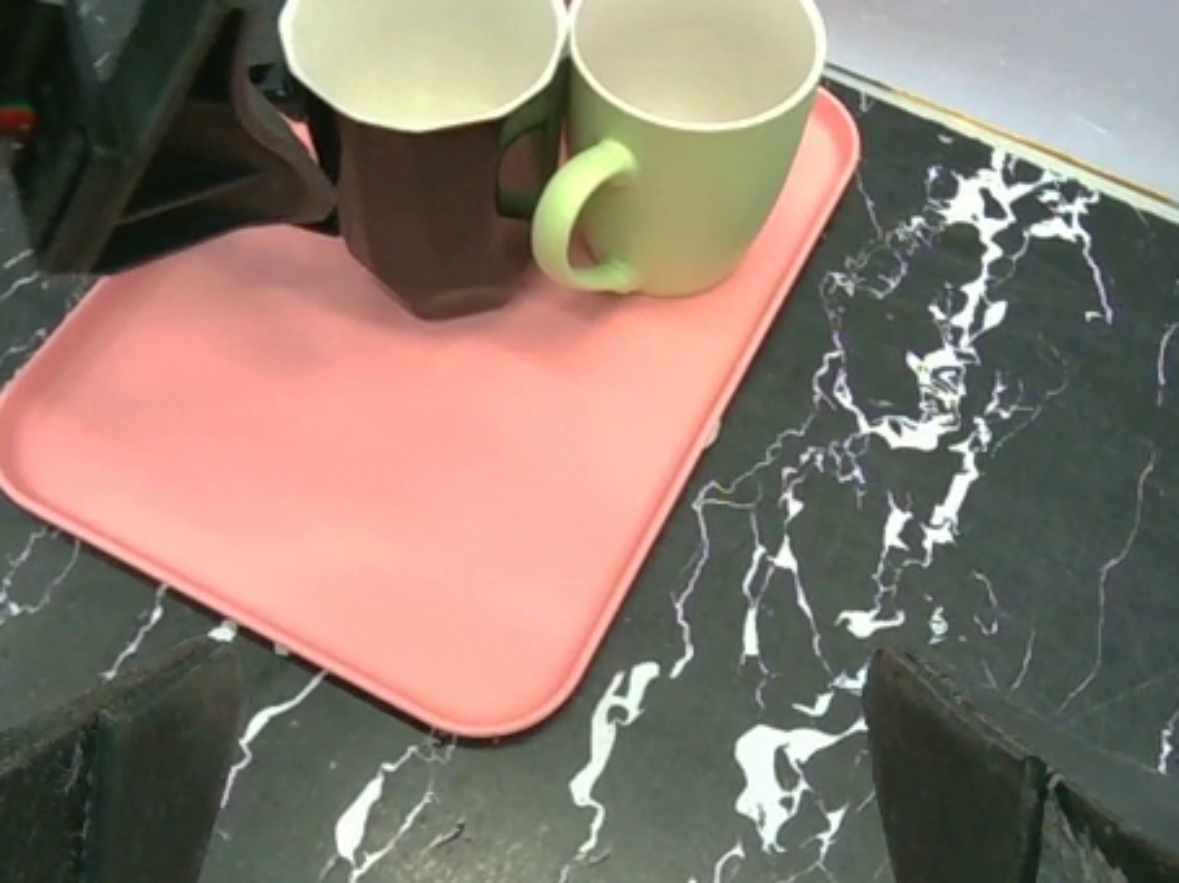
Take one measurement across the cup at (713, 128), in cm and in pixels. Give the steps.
True size ≈ 7.2 cm
Opposite edges: (570, 103), (798, 143)
Size in the image = √((798 − 570)² + (143 − 103)²) = 231 px
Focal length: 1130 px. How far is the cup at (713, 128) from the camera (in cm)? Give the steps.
Depth = focal length × true size / size in the image = 1130 × 7.2 / 231 = 35.2 cm
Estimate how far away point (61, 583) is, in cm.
37.0
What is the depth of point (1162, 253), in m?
0.459
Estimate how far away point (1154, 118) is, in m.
0.463
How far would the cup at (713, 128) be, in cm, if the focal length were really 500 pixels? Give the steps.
Depth = focal length × true size / size in the image = 500 × 7.2 / 231 = 15.6 cm
